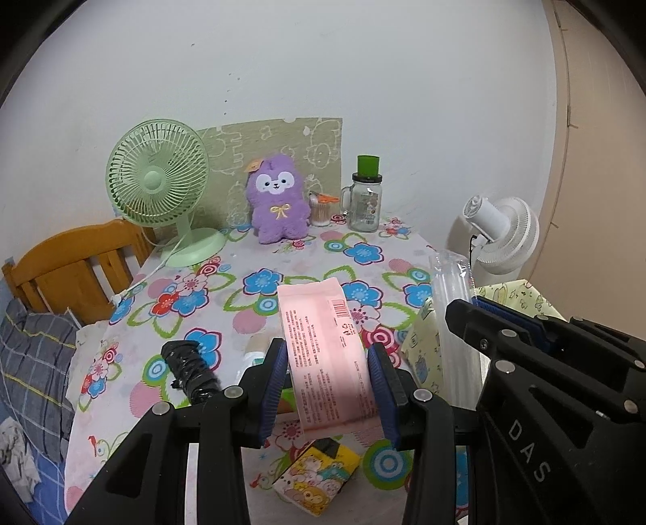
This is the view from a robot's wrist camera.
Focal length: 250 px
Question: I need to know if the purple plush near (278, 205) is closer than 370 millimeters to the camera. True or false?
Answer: false

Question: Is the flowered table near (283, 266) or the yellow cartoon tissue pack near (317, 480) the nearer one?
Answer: the yellow cartoon tissue pack

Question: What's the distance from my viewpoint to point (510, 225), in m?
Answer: 0.645 meters

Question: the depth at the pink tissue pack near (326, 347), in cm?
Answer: 12.2 centimeters

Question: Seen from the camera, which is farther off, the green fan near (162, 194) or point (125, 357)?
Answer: the green fan near (162, 194)

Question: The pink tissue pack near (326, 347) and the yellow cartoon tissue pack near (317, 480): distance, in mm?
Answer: 149 millimeters

